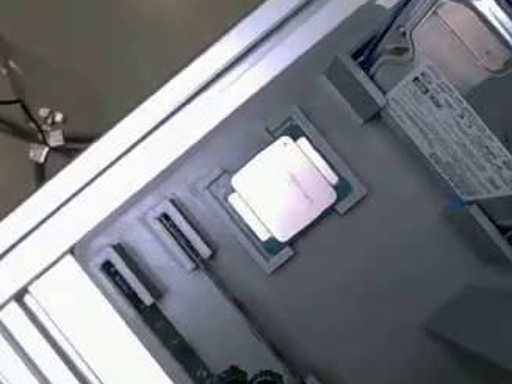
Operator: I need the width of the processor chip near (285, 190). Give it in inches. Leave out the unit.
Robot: 1.9
